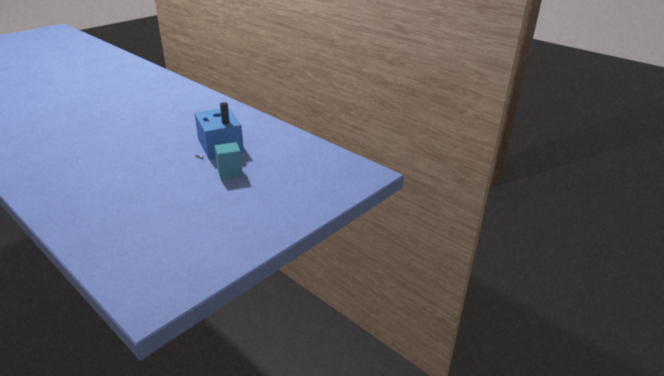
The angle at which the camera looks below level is 33°.
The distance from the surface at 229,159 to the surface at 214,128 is 88 millimeters.
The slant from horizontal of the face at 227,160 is 90°.
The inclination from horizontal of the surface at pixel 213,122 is 1°.
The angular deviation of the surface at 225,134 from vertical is 0°.
